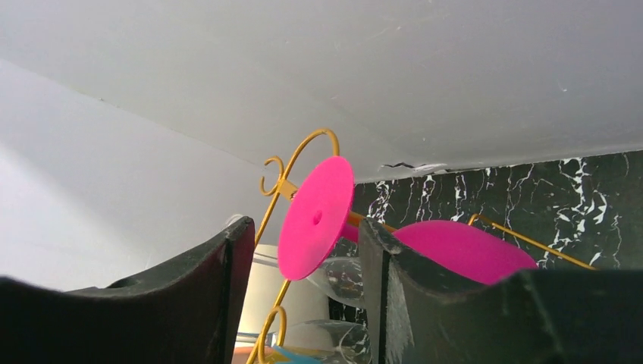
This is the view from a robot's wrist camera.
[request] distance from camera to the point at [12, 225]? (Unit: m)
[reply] Its depth is about 0.564 m.
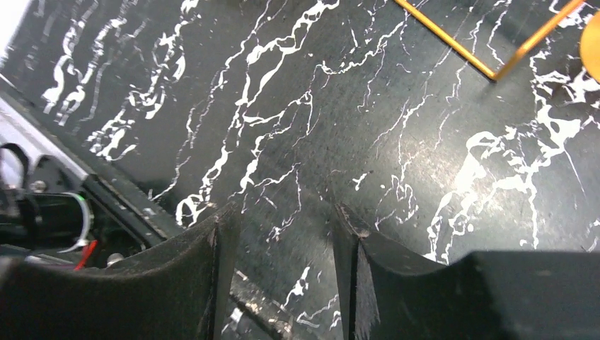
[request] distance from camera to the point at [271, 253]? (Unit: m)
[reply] Its depth is about 0.278 m.
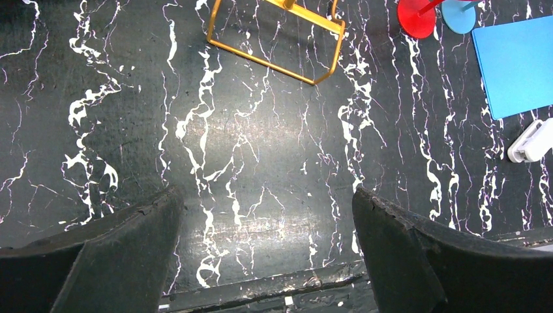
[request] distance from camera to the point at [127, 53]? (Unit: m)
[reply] Its depth is about 0.313 m.
